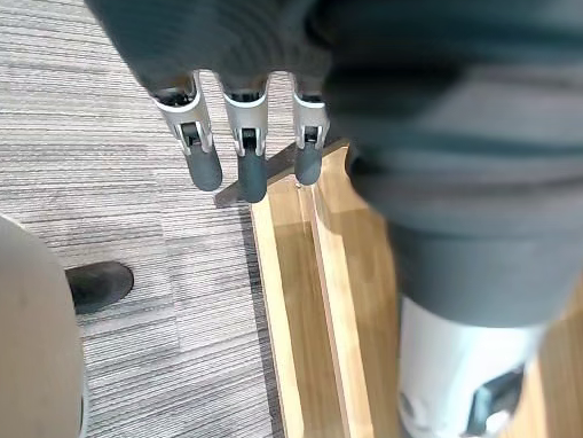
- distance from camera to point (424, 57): 1.8 inches
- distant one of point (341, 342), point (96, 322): point (96, 322)
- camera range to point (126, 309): 19.9 inches
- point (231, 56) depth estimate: 2.8 inches
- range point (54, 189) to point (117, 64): 8.6 inches
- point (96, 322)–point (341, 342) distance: 14.0 inches
